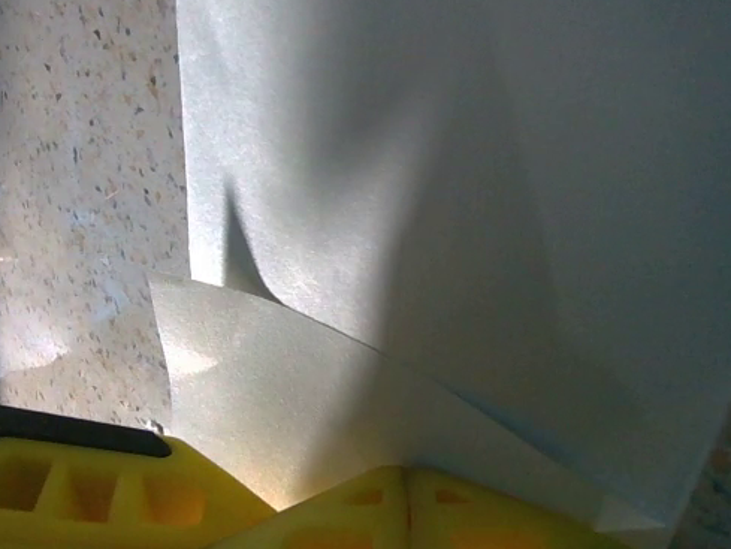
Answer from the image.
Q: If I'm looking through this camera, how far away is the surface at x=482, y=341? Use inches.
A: 3.0 inches
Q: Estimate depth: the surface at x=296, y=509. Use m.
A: 0.077 metres
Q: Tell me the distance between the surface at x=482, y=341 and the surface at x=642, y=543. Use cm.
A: 3.0 centimetres
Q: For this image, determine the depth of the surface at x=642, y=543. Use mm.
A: 67 millimetres
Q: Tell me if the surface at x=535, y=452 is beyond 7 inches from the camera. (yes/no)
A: No
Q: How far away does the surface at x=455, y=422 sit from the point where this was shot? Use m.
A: 0.083 metres
